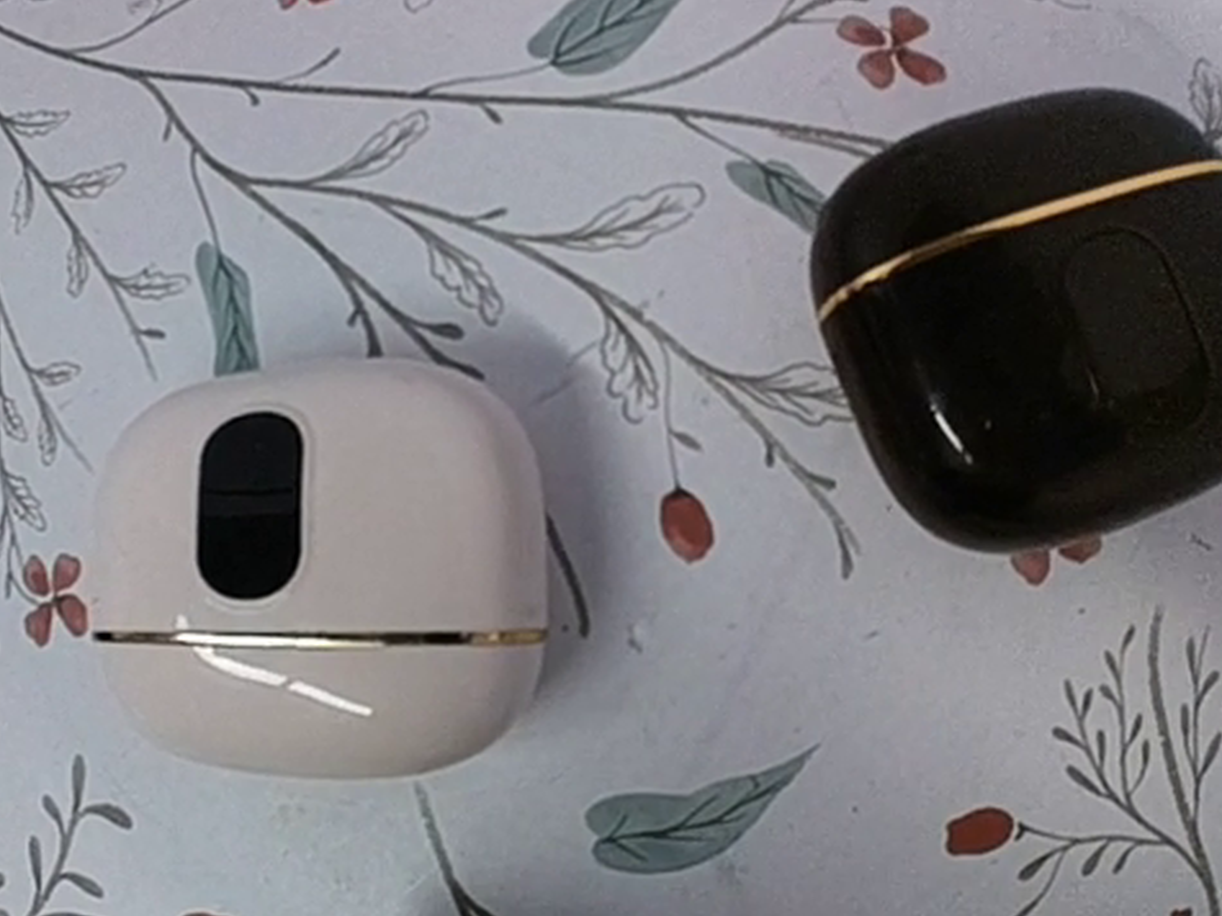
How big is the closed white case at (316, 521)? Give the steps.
True size ≈ 4.4 cm
Edges: (316, 361), (316, 778)
Size in pixels = 778 - 361 = 417 px
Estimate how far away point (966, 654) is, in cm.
8.7
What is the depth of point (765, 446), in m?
0.10
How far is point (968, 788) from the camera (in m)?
0.09
